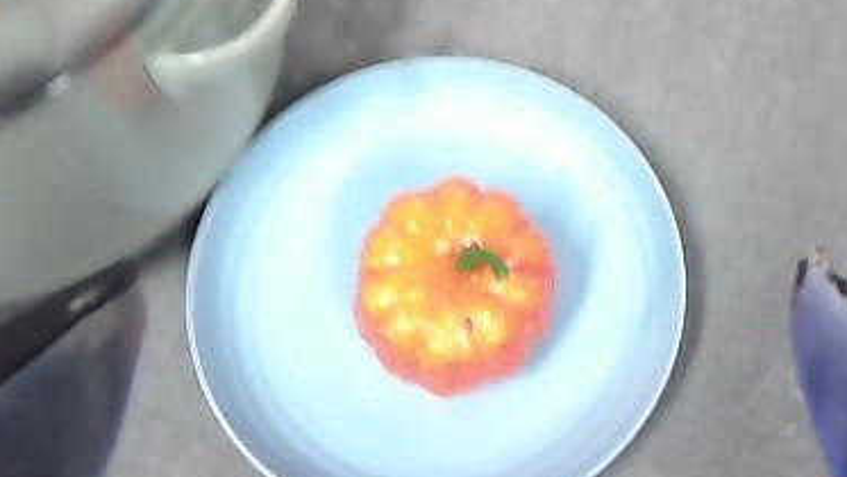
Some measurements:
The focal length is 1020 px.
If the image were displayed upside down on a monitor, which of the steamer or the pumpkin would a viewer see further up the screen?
the pumpkin
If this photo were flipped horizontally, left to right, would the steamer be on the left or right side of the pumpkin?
right
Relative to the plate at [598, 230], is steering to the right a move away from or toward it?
toward
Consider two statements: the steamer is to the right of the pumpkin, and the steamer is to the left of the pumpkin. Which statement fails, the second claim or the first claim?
the first claim
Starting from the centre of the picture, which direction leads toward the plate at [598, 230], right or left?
right
